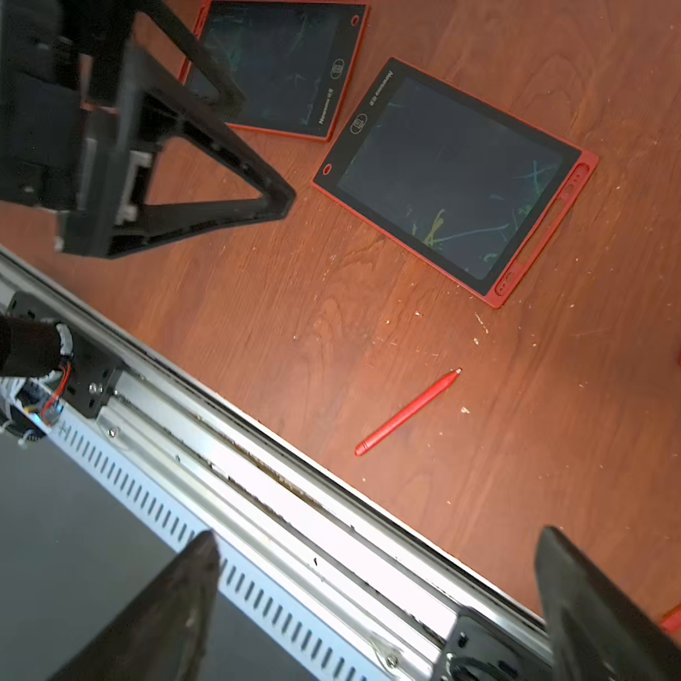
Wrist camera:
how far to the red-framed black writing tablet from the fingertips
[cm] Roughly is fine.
32 cm
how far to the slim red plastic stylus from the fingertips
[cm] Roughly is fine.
24 cm
